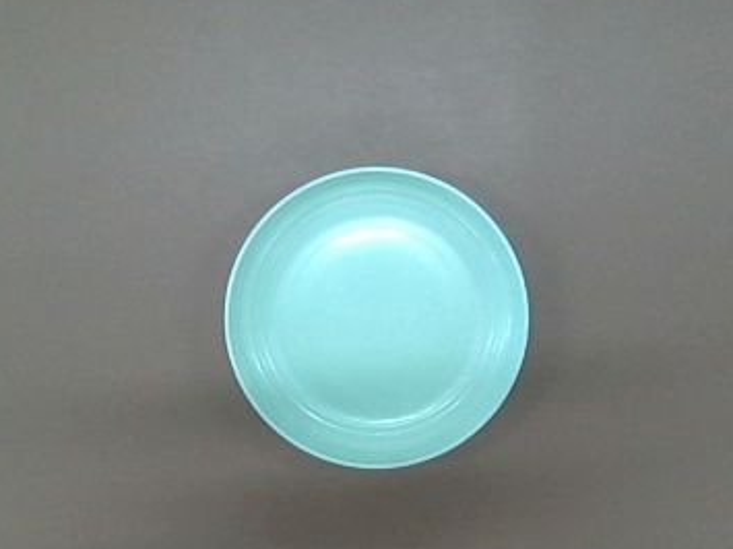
Work out how far the green plate is from the camera's viewpoint. Roughly is fine. Reply in plain English. As far as I can tell, the green plate is 54 centimetres from the camera.
What's the minimum gripper opening that fits around the green plate? Roughly is fine. Reply in plain English. Measured across, the green plate comes to 20 centimetres.
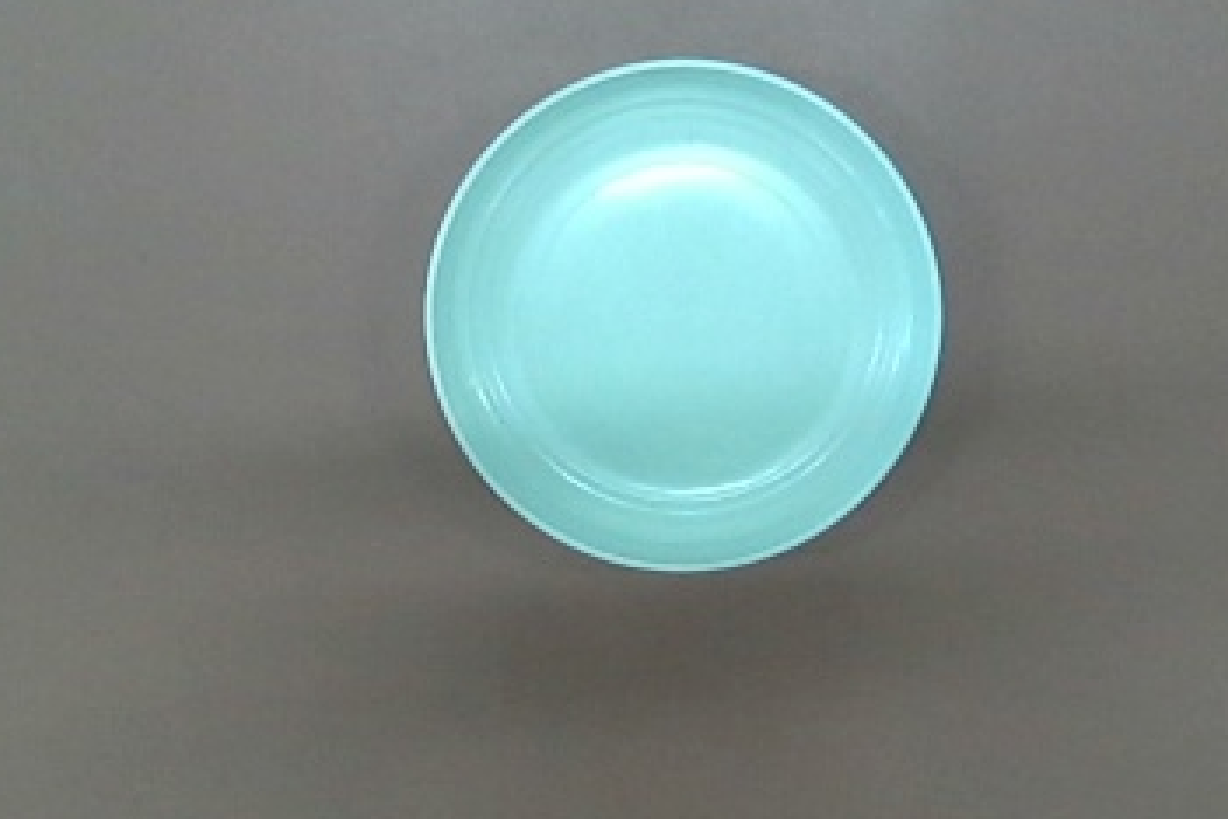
Work out how far the green plate is from the camera's viewpoint. Roughly is fine. Reply in plain English. As far as I can tell, the green plate is 53 centimetres from the camera.
